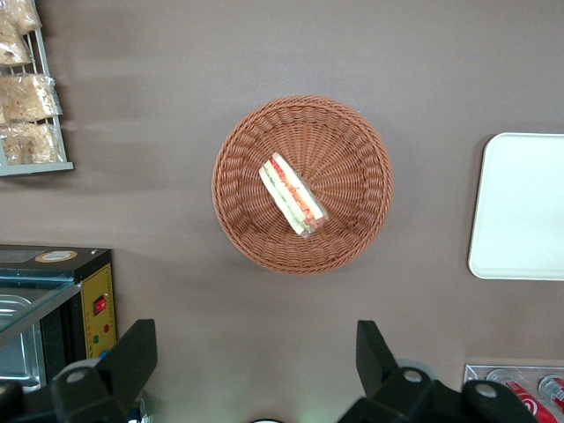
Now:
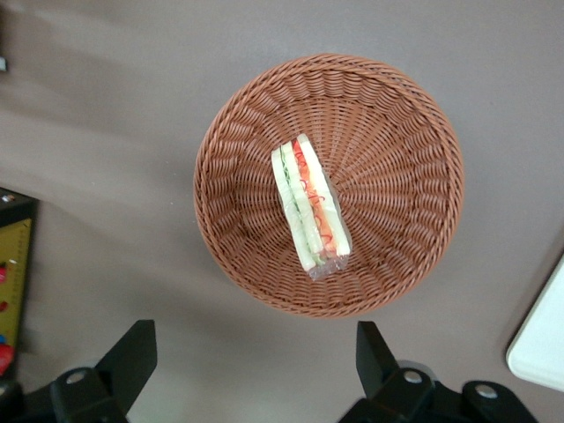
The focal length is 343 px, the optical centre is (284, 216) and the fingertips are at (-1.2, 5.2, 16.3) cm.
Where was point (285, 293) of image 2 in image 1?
[296, 262]
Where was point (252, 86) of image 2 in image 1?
[234, 132]
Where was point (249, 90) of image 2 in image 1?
[233, 135]
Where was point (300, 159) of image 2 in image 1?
[277, 169]
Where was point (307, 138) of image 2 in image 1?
[278, 154]
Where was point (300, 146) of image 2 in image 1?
[276, 160]
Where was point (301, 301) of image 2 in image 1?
[308, 264]
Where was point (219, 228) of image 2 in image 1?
[239, 230]
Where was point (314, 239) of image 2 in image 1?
[299, 214]
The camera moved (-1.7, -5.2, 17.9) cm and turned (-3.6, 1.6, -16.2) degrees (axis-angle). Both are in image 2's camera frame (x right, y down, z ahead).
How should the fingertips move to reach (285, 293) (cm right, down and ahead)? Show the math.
Match in image 1: (296, 262)
Lens distortion: small
Without the rotation = (296, 262) rotated by (3.6, -1.6, 16.2) degrees = (276, 241)
Parallax in y = 241 - 293 = -52 px
Pixels from centre = 241 - 216 = 25 px
Depth = (focal length * move down - pixels from centre * move ahead) / parallax = (343 * (-5.2) - 25 * 17.9) / (-52) = (-1783.6 - 447.5) / (-52) = -2231.1 / (-52) = 42.9 cm
Right of the camera = (x - centre x) * depth / focal length = (285 - 284) * 42.9 / 343 = 0.1 cm
Down from the camera = (y - centre y) * depth / focal length = (293 - 216) * 42.9 / 343 = 9.6 cm
From the fingertips = (right, down, depth) - fingertips = (0.1, 9.6, 42.9) - (-1.2, 5.2, 16.3) = (1.3, 4.4, 26.6) cm
If I closed now, would that point be between the fingertips? no
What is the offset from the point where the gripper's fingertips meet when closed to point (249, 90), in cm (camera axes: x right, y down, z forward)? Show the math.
Match in image 1: (233, 135)
Lens distortion: small
Without the rotation = (233, 135) rotated by (3.6, -1.6, 16.2) degrees = (251, 99)
Parallax in y = 99 - 90 = 9 px, too small to triangulate
Estimated depth ~ 35.0 cm
Right of the camera = (x - centre x) * depth / focal length = (249 - 284) * 35.0 / 343 = -3.6 cm
Down from the camera = (y - centre y) * depth / focal length = (90 - 216) * 35.0 / 343 = -12.9 cm
From the fingertips = (right, down, depth) - fingertips = (-3.6, -12.9, 35.0) - (-1.2, 5.2, 16.3) = (-2.4, -18.1, 18.7) cm
If I closed now, would that point be between the fingertips? no
